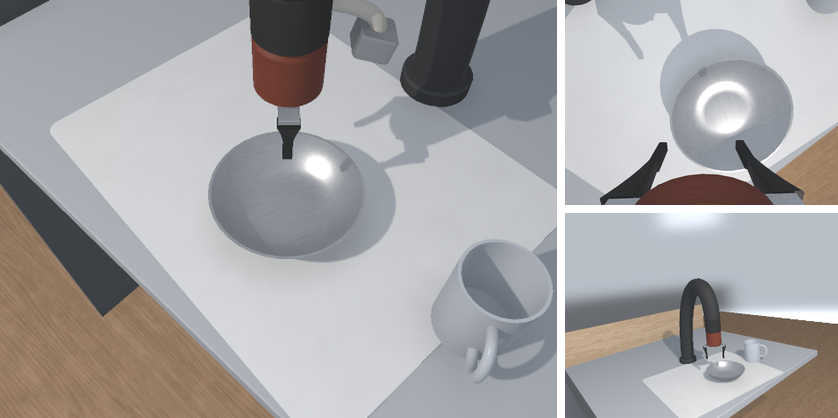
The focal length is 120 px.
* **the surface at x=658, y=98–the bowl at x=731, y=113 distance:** 12.0 cm
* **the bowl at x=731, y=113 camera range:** 19.2 cm
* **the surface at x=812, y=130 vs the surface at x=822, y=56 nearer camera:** the surface at x=822, y=56
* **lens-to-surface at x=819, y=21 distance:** 16.2 cm
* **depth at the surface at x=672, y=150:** 21.4 cm
